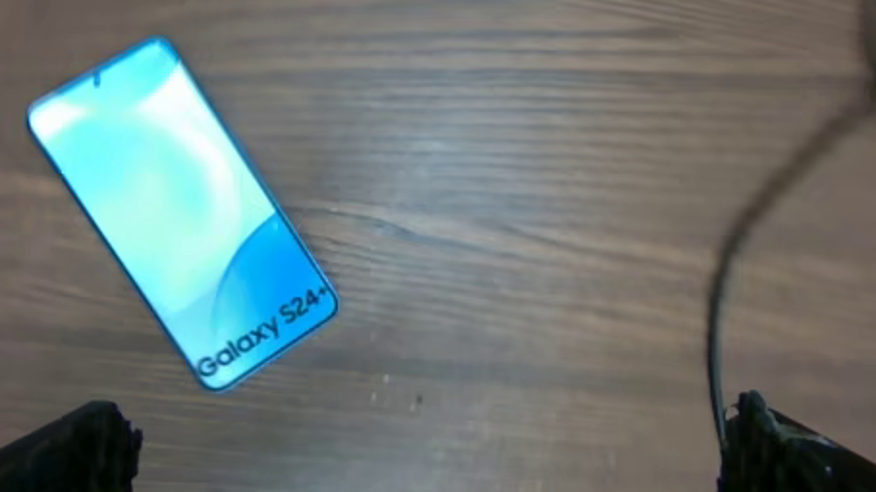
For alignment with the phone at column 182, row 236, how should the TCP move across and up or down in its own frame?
Left 11.7 cm / down 6.6 cm.

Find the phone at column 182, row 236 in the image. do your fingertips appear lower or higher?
Lower.

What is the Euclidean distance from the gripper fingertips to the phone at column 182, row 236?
About 23.1 cm.

